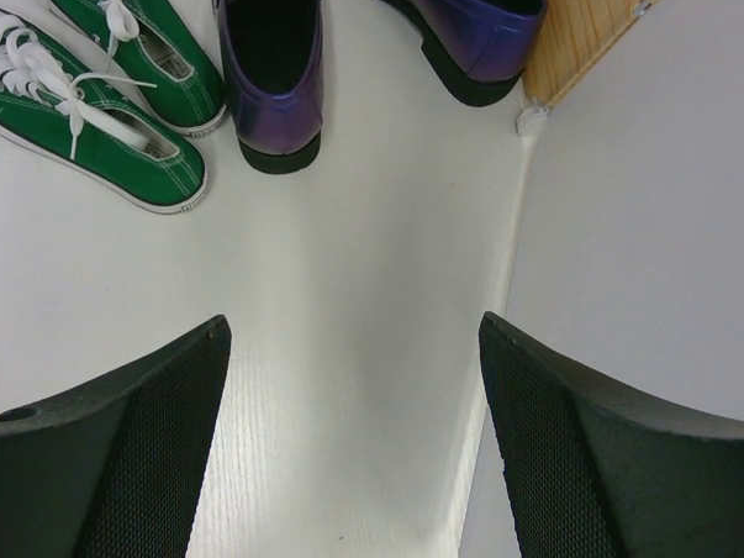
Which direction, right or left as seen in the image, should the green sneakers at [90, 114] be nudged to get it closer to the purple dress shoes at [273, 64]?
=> right
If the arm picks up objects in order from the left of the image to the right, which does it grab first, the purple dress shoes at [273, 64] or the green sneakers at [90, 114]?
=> the green sneakers
